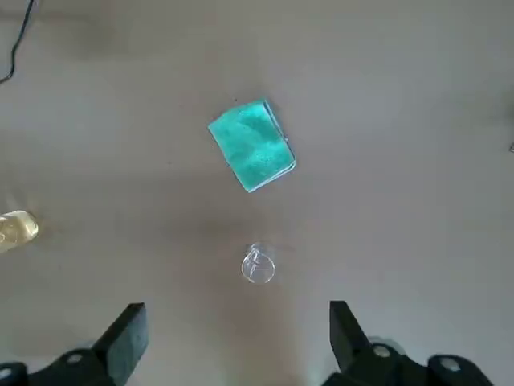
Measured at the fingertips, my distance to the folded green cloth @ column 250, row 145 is 441 millimeters.
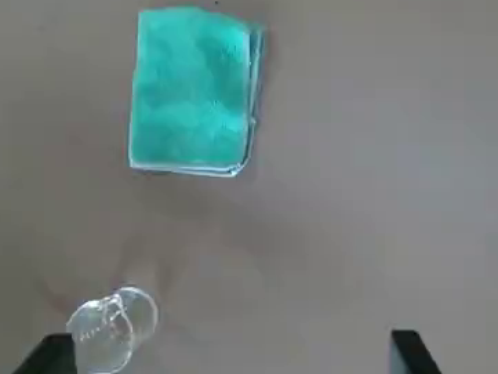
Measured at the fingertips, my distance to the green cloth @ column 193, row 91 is 354 millimeters.
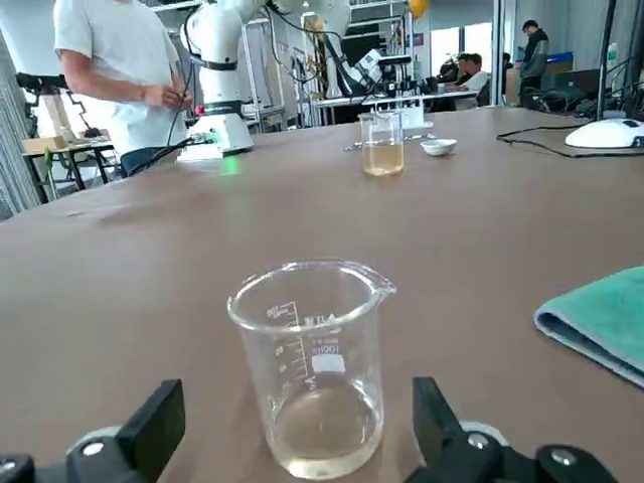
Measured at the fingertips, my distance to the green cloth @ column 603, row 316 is 173 millimeters.
